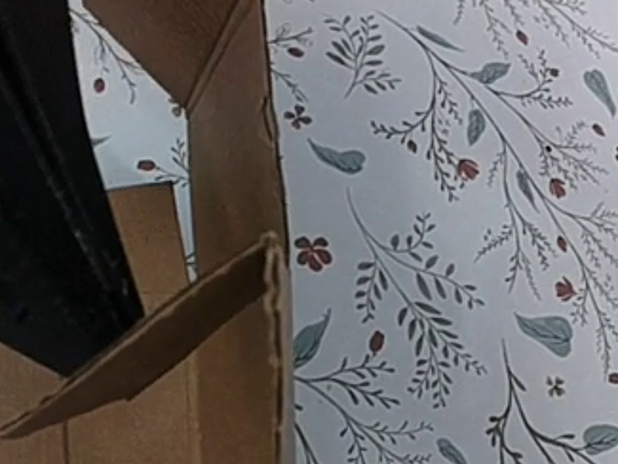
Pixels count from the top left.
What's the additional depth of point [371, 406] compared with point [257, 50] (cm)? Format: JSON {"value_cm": 12.6}
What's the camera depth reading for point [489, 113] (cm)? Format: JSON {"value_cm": 33.6}
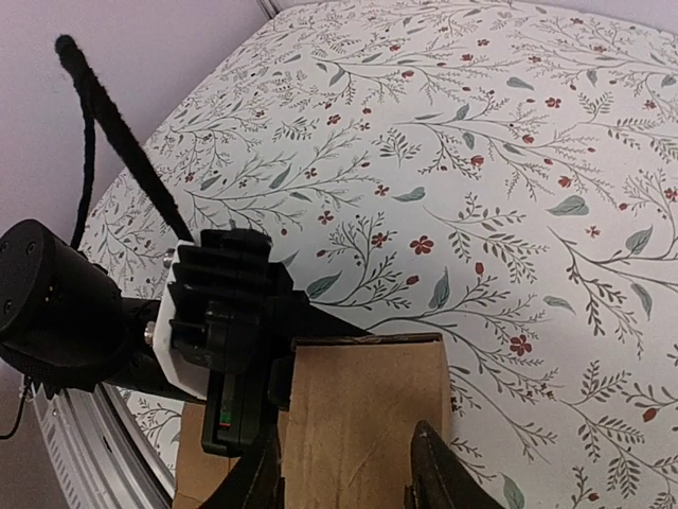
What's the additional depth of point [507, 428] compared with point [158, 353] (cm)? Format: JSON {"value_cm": 9.0}
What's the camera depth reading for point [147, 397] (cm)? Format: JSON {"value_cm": 29.6}
